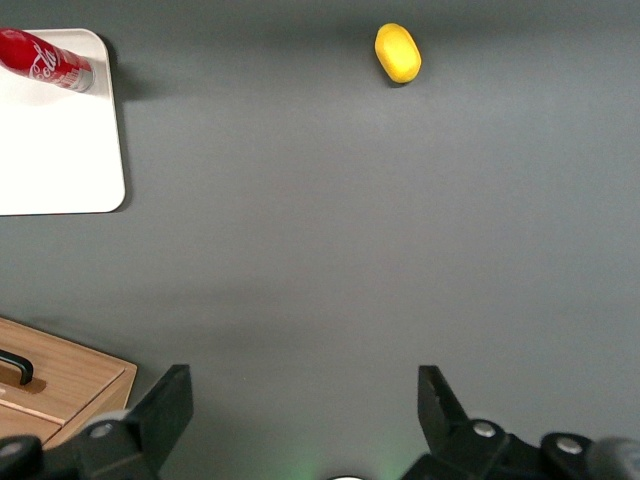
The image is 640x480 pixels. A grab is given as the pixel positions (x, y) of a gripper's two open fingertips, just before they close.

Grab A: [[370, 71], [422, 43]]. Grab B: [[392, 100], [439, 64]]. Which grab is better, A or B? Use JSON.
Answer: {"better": "A", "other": "slips"}

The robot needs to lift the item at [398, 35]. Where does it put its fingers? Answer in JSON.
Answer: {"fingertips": [[374, 68], [417, 43]]}

